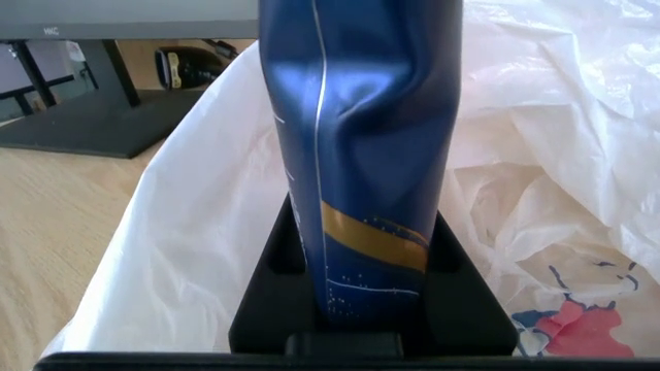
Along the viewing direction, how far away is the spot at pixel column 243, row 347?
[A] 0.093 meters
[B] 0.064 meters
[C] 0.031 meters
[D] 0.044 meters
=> B
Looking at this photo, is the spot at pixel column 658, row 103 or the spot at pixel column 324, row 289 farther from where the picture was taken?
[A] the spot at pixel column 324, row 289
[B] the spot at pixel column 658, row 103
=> B
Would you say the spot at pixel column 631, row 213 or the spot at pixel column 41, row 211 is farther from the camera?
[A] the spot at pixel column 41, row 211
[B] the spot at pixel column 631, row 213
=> A
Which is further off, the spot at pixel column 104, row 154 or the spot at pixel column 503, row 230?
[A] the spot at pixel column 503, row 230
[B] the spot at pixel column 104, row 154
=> B
